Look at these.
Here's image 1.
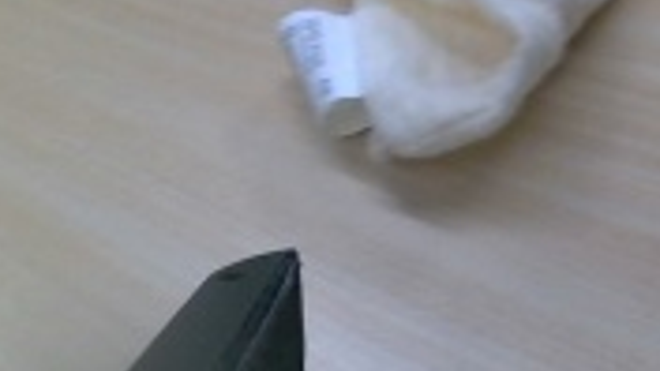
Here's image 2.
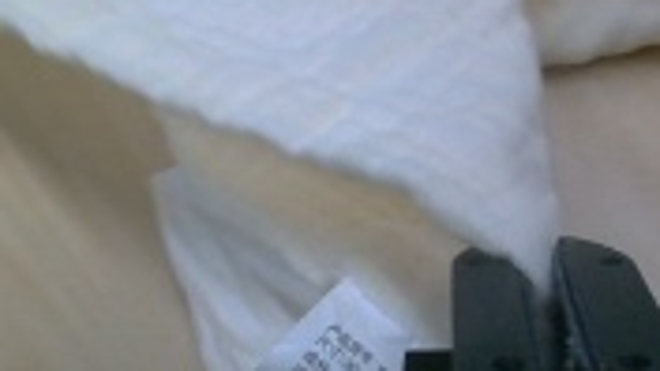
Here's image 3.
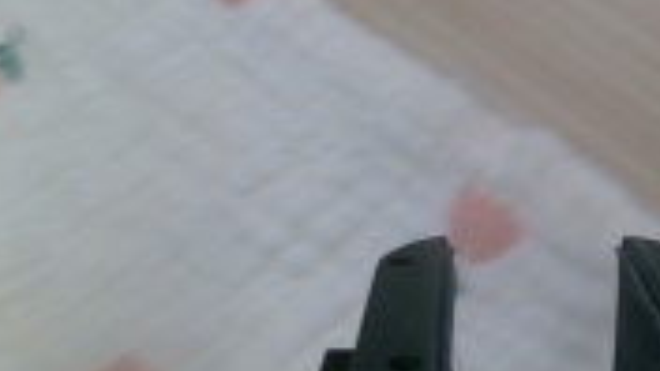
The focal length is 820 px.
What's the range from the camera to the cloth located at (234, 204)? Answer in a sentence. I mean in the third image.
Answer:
The camera is 180 mm from the cloth located at (234, 204).
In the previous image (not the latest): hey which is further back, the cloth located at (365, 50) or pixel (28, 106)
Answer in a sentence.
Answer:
Pixel (28, 106) is further.
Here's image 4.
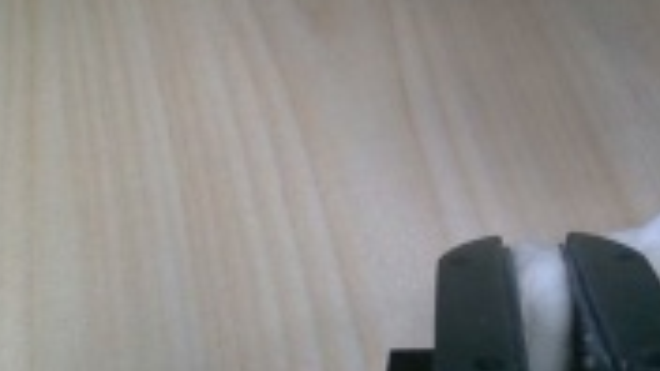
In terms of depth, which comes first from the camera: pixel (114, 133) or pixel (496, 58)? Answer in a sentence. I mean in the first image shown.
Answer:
Pixel (496, 58) is closest.
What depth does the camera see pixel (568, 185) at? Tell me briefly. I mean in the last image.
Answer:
Depth: 127 mm.
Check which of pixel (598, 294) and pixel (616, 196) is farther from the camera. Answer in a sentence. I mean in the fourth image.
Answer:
The farther one is pixel (616, 196).
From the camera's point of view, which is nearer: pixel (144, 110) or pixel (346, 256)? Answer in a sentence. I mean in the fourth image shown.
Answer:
It's pixel (346, 256).
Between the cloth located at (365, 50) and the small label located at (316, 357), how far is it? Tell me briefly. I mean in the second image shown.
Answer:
Roughly 59 mm.
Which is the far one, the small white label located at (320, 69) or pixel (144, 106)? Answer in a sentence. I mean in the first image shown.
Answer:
Pixel (144, 106) is further.
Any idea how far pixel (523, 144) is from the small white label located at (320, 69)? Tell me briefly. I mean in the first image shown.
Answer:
Best guess: 43 mm.
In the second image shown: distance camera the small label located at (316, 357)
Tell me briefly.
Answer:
Around 98 mm.
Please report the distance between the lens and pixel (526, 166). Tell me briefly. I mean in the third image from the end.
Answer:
112 mm or so.
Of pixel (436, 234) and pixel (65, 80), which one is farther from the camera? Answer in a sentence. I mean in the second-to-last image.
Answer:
My answer is pixel (65, 80).
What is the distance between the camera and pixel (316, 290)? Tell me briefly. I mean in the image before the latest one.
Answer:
163 mm.
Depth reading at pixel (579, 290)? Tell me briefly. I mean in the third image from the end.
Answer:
87 mm, roughly.
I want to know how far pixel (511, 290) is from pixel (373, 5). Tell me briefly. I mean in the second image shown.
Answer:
approx 75 mm
